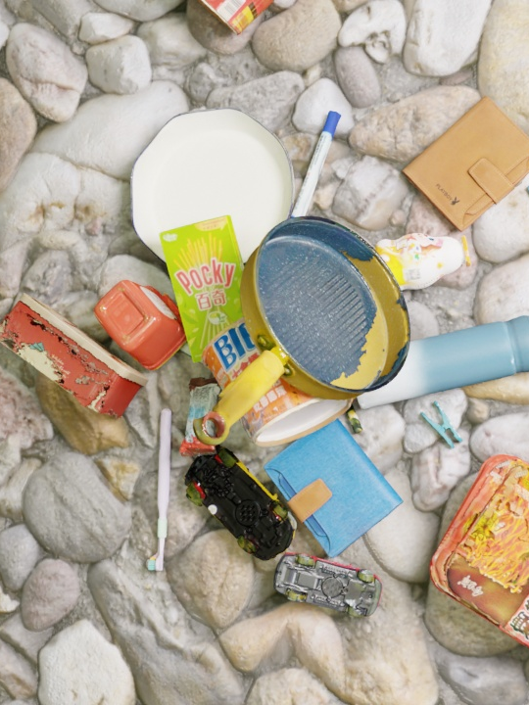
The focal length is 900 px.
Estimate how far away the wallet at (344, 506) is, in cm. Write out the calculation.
Edges: (295, 440), (366, 532)
Physical span across the view ≈ 13.1 cm
Span in pixels = √((366 - 295)² + (532 - 440)²) = 116 px
Depth = focal length · physical span / span in pixels = 900 · 13.1 / 116 = 101.6 cm
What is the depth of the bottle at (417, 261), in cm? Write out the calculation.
Edges: (384, 262), (467, 243)
Physical span across the view ≈ 9.7 cm
Span in pixels = √((467 - 384)² + (262 - 243)²) = 85 px
Depth = focal length · physical span / span in pixels = 900 · 9.7 / 85 = 102.7 cm
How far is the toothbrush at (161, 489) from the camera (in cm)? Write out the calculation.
Edges: (169, 409), (155, 571)
Physical span across the view ≈ 19.3 cm
Span in pixels = √((169 - 155)² + (571 - 409)²) = 163 px
Depth = focal length · physical span / span in pixels = 900 · 19.3 / 163 = 106.6 cm
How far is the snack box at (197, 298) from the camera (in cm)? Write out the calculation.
Edges: (166, 230), (200, 362)
Physical span across the view ≈ 15.7 cm
Span in pixels = √((200 - 166)² + (362 - 230)²) = 136 px
Depth = focal length · physical span / span in pixels = 900 · 15.7 / 136 = 103.9 cm
